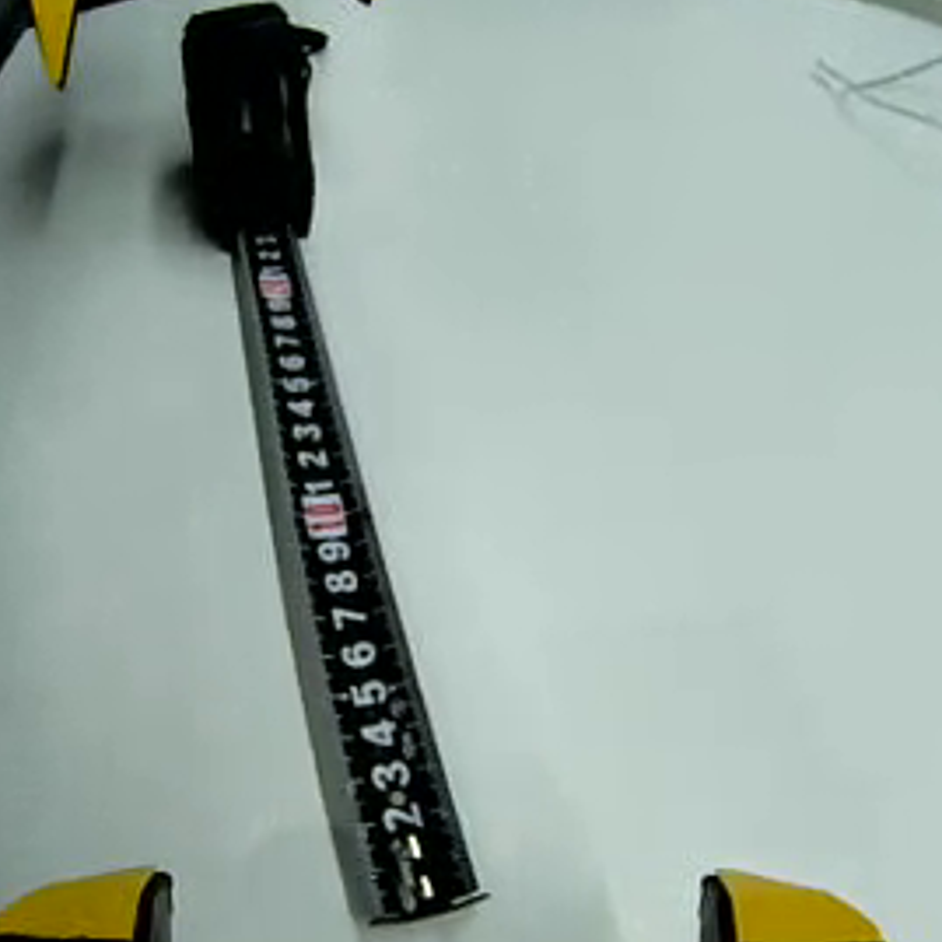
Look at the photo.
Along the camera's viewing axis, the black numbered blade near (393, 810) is 15.2 cm out.
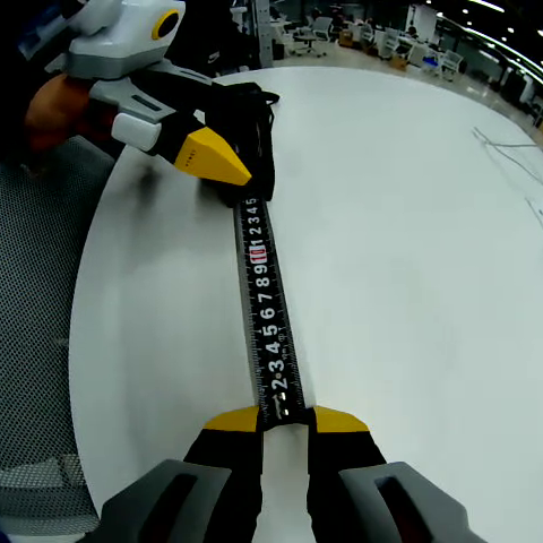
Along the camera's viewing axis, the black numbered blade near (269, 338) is 11.9 cm out.
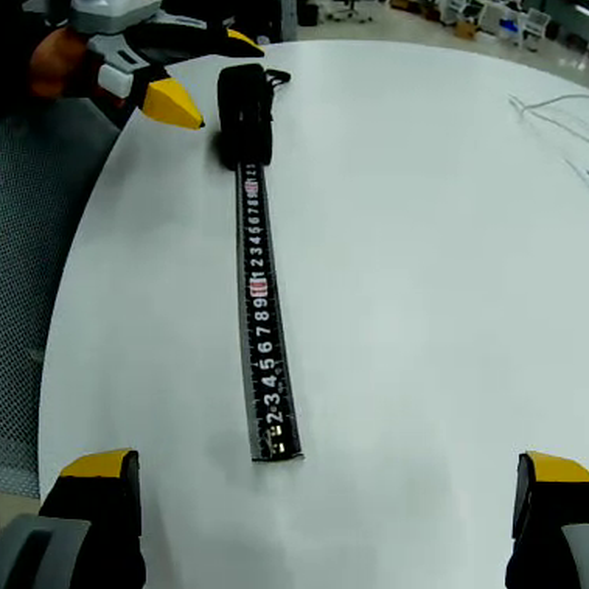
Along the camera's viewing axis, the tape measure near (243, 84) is 23.5 cm out.
